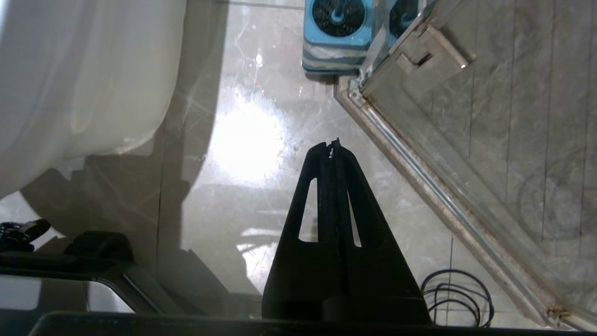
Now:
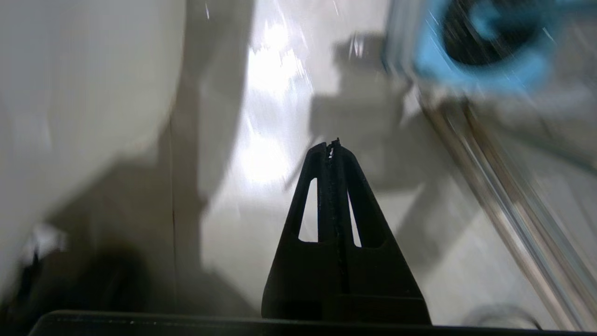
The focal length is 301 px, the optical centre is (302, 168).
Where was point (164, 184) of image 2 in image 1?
[156, 176]
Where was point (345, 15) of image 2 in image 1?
[280, 50]
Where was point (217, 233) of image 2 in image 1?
[195, 218]
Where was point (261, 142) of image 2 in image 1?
[231, 135]
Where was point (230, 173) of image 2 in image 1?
[208, 162]
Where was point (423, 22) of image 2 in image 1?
[304, 15]
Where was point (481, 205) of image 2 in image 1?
[399, 173]
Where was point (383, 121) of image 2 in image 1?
[315, 114]
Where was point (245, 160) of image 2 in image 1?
[219, 150]
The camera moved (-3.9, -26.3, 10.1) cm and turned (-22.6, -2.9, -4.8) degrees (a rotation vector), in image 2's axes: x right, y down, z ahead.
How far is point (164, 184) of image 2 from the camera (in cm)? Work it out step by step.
In image 1: (156, 176)
Lens distortion: small
Corrected for the turn = (156, 176) rotated by (22.6, 2.9, 4.8) degrees = (169, 41)
Shift in y = 41 - 184 = -143 px
Pixels from centre = 41 - 168 = -127 px
Depth = (focal length * move down - pixels from centre * move ahead) / shift = (301 * (-26.3) - (-127) * 10.1) / (-143) = (-7916.3 - (-1282.7)) / (-143) = -6633.6 / (-143) = 46.4 cm
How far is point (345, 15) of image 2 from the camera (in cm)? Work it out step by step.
In image 1: (280, 50)
Lens distortion: small
Corrected for the turn = (280, 50) rotated by (22.6, 2.9, 4.8) degrees = (310, -124)
Shift in y = -124 - 15 = -139 px
Pixels from centre = -124 - 168 = -292 px
Depth = (focal length * move down - pixels from centre * move ahead) / shift = (301 * (-26.3) - (-292) * 10.1) / (-139) = (-7916.3 - (-2949.2)) / (-139) = -4967.1 / (-139) = 35.7 cm
